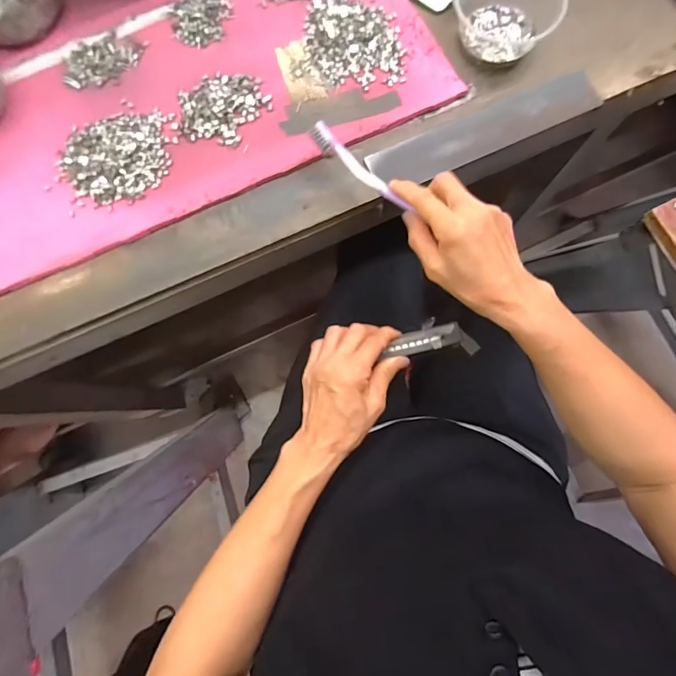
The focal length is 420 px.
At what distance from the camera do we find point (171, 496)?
0.742 metres

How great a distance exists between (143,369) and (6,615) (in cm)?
68.3

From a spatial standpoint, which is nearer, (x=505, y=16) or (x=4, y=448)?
(x=505, y=16)

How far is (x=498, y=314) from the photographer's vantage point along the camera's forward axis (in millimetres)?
321

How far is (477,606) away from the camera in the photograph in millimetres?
226

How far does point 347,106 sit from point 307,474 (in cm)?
35.6

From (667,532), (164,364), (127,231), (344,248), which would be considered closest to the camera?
(667,532)

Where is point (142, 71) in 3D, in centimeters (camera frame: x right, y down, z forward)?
(-20.4, -28.0, 42.5)

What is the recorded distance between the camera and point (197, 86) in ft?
1.359

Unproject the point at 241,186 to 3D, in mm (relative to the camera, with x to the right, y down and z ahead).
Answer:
(-94, -150, 404)

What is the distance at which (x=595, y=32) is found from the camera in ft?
1.366

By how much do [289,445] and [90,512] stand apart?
0.360 metres

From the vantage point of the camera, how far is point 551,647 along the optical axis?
0.193 metres

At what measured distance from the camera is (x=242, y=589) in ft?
1.115

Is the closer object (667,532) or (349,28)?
(667,532)

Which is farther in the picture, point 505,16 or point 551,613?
point 505,16

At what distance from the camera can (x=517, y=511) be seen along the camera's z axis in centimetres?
31.0

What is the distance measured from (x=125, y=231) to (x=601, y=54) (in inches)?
20.64

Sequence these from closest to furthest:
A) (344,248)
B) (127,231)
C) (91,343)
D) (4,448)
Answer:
(127,231) < (91,343) < (344,248) < (4,448)

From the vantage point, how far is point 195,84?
0.415 m

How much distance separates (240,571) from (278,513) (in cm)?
4.9

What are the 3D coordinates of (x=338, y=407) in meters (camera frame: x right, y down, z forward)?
(0.001, 0.059, 0.370)

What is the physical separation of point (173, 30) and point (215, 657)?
0.574 meters
